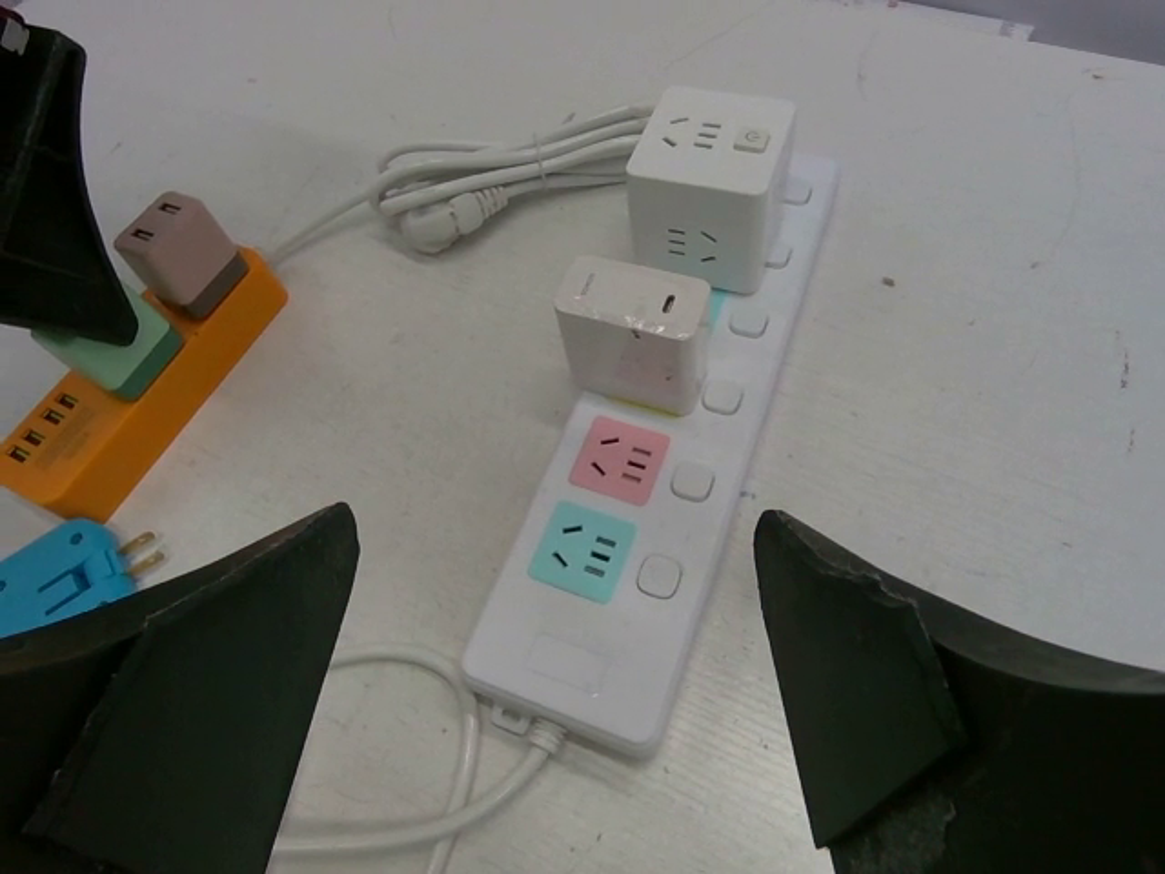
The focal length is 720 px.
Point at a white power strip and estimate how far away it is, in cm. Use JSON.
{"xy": [585, 632], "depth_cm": 26.2}
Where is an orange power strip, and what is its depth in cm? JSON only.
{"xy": [86, 445], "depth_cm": 32.4}
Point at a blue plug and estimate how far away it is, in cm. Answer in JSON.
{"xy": [75, 569], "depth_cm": 31.2}
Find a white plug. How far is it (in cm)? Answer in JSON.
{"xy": [632, 323], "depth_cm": 25.7}
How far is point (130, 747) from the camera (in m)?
0.077
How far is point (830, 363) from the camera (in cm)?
34.1
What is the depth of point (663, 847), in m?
0.253
